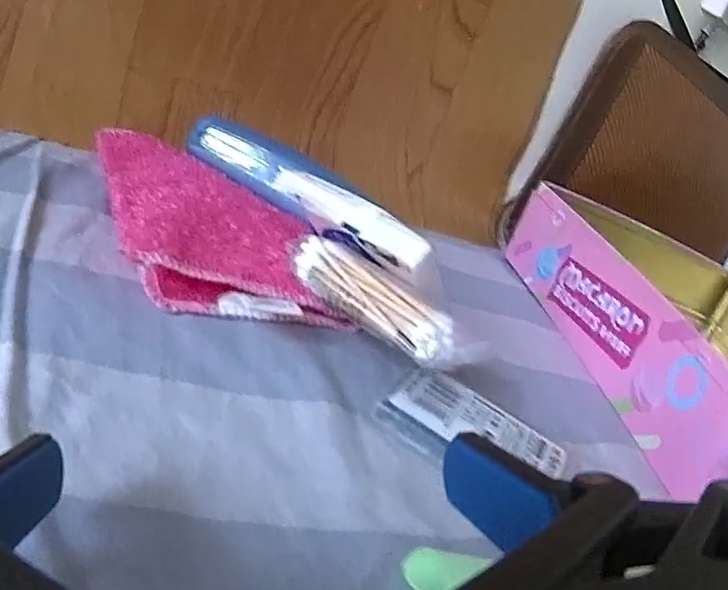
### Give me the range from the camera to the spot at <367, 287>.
0.247 metres

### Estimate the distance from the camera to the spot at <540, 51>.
0.511 metres

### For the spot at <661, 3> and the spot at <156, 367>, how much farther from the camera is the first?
0.309 metres

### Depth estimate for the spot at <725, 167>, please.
0.627 metres

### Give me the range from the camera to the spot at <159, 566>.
0.143 metres

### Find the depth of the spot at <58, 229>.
0.256 metres

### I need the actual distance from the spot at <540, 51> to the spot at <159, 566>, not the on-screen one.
0.511 metres

